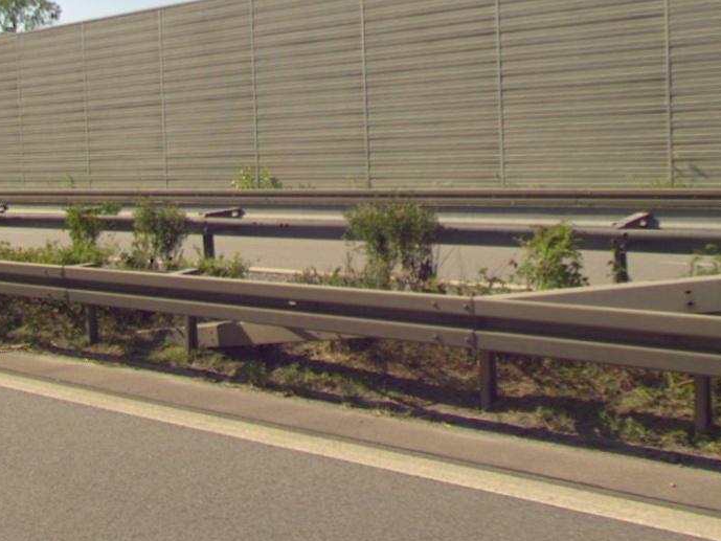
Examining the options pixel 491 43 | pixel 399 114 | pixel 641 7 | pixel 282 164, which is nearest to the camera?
pixel 641 7

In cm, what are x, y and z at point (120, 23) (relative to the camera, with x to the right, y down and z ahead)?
(-779, -778, 3285)

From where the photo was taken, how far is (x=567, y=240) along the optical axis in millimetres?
7140

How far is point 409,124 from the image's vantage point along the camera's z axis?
1035 inches

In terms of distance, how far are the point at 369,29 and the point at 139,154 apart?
32.5 ft

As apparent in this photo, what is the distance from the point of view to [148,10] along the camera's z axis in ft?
104

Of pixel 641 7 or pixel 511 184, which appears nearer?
pixel 641 7

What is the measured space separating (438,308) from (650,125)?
57.5 ft

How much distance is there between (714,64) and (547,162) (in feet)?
13.7

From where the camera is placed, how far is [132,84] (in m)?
32.8

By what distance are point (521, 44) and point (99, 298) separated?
17673mm

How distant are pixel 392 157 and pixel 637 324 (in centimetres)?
2139

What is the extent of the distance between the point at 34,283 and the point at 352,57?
19206 millimetres

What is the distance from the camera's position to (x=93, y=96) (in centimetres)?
3407

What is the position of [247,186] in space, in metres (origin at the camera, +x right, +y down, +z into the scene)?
(-3.26, -2.35, 29.65)

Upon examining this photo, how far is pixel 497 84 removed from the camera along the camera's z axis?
24670mm

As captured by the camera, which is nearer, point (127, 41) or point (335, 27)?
point (335, 27)

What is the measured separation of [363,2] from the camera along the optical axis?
26765 mm

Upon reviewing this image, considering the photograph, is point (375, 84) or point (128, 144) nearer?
point (375, 84)

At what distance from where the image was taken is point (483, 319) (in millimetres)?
6312

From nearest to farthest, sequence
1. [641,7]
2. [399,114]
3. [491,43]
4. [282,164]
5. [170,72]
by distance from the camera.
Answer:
[641,7]
[491,43]
[399,114]
[282,164]
[170,72]

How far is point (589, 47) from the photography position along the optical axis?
23.1 meters

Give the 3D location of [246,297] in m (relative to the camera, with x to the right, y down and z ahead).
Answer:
(-0.82, 0.18, 7.41)
